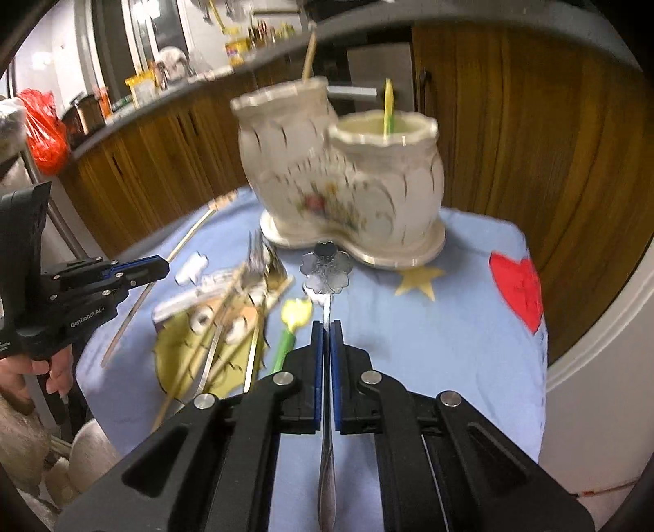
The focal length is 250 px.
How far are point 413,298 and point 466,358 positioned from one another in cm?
6.6

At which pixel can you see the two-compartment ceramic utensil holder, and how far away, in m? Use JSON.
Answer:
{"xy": [347, 180], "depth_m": 0.165}

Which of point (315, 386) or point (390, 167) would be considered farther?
point (390, 167)

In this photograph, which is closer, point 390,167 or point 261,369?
point 390,167

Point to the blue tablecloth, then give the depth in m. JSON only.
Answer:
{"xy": [428, 327], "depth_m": 0.172}

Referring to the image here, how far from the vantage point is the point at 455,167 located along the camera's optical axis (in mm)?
368

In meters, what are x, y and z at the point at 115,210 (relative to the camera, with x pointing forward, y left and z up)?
(1.010, 1.160, 0.323)

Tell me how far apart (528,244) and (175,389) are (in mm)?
476

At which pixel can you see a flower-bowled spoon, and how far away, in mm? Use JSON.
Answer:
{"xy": [326, 268], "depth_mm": 133}

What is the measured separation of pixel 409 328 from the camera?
175 mm

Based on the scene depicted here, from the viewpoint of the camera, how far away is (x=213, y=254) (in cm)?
27.5

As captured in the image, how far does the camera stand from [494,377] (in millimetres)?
132

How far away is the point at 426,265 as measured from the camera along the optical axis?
0.211 meters

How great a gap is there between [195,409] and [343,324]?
0.140 m

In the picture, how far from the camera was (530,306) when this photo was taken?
0.161m

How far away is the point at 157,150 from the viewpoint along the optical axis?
3.207 ft

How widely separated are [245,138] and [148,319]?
207 millimetres

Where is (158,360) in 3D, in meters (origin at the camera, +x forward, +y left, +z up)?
(0.184, 0.152, -0.085)

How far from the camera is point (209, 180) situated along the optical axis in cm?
123.3
